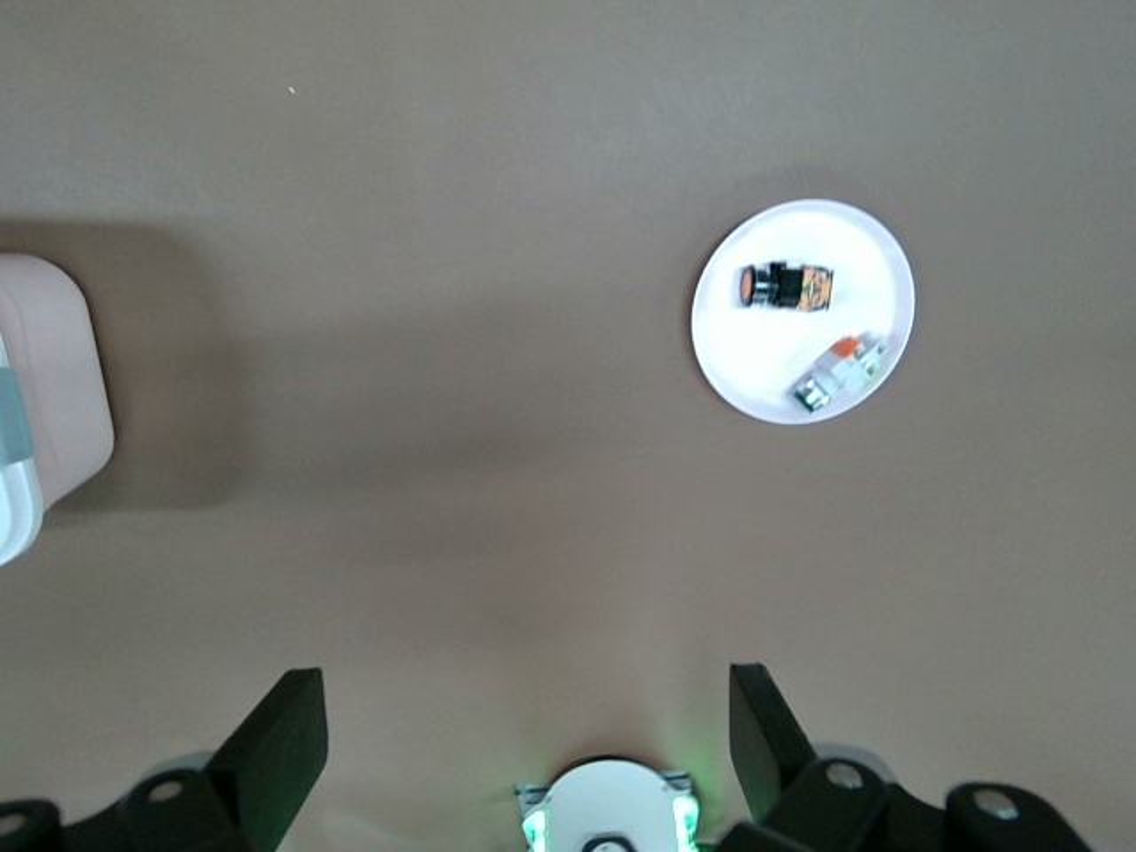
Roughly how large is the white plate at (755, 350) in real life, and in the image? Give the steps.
Actual size ≈ 18.4 cm
Opposite edges: (803, 201), (803, 423)
Size in pixels = 423 - 201 = 222 px
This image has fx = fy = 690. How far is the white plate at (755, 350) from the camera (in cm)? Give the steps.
Distance = focal length × actual size / size in pixels = 690 × 18.4 / 222 = 57.2 cm
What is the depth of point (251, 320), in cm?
58.7
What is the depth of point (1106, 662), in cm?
69.0
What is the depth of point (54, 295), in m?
0.54
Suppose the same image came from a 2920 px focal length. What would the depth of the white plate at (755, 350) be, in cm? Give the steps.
Distance = focal length × actual size / size in pixels = 2920 × 18.4 / 222 = 242.0 cm
